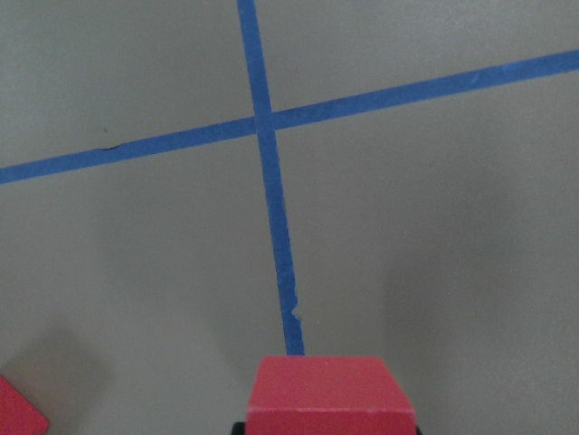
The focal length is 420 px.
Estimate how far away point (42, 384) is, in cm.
25.1
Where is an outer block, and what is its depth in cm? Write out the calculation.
Pixel: (302, 394)
Endpoints: (251, 395), (404, 395)
Size in pixels = 404 - 251 = 153 px
Real size ≈ 4.9 cm
Depth = focal length · real size / size in pixels = 420 · 4.9 / 153 = 13.5 cm
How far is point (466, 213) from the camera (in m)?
0.21
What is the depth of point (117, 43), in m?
0.25
